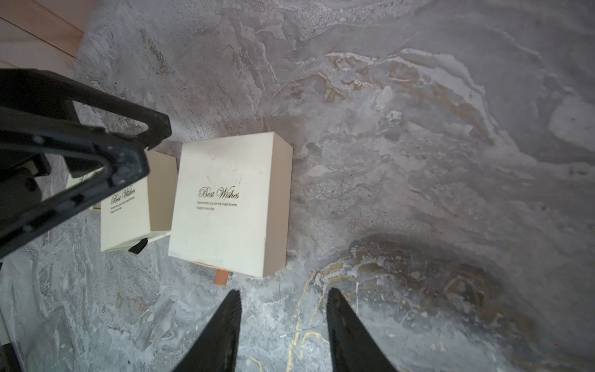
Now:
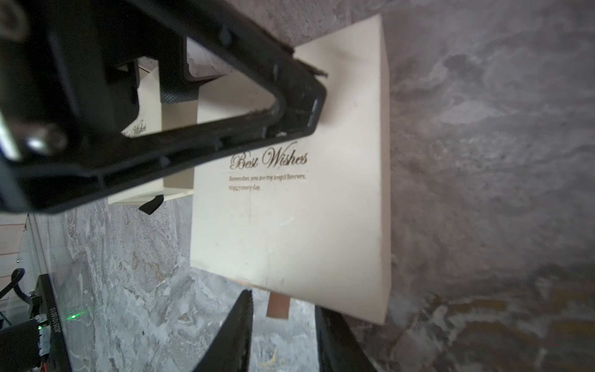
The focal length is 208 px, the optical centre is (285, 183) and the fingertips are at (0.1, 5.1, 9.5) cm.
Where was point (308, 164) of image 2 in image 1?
[239, 198]
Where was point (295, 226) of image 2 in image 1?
[230, 231]
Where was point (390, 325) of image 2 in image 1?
[297, 292]
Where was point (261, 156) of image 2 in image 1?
[216, 191]
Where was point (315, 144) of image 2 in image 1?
[243, 189]
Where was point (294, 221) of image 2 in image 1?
[230, 228]
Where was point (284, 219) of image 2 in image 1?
[225, 227]
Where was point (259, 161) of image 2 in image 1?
[215, 194]
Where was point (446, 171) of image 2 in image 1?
[312, 201]
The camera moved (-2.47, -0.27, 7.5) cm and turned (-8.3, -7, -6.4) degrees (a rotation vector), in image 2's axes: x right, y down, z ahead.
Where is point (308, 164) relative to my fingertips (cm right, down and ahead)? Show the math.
Match in image 1: (239, 198)
Lens distortion: small
Without the rotation = (239, 198) rotated by (8.3, 7, 6.4) degrees = (265, 164)
Disparity in x = 265 - 308 = -43 px
Pixels from centre = 265 - 285 = -20 px
Depth = (focal length × move right - pixels from centre × move ahead) / disparity = (208 × (-2.47) - (-20) × 7.5) / (-43) = (-513.76 - (-150)) / (-43) = -363.76 / (-43) = 8.5 cm
Right of the camera = (x - centre x) × depth / focal length = (308 - 285) × 8.5 / 208 = 0.9 cm
Down from the camera = (y - centre y) × depth / focal length = (164 - 183) × 8.5 / 208 = -0.8 cm
From the fingertips = (right, down, depth) - fingertips = (0.9, -0.8, 8.5) - (0.1, 5.1, 9.5) = (0.8, -5.9, -1.0) cm
Between the fingers? no
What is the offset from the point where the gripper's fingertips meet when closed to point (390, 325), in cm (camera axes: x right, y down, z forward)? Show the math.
Match in image 1: (297, 292)
Lens distortion: small
Without the rotation = (297, 292) rotated by (8.3, 7, 6.4) degrees = (311, 259)
Disparity in x = 311 - 390 = -79 px
Pixels from centre = 311 - 285 = 26 px
Depth = (focal length × move right - pixels from centre × move ahead) / disparity = (208 × (-2.47) - 26 × 7.5) / (-79) = (-513.76 - 195) / (-79) = -708.76 / (-79) = 9.0 cm
Right of the camera ≈ 4.5 cm
Down from the camera ≈ 5.7 cm
From the fingertips = (right, down, depth) - fingertips = (4.5, 5.7, 9.0) - (0.1, 5.1, 9.5) = (4.4, 0.6, -0.5) cm
Between the fingers? maybe
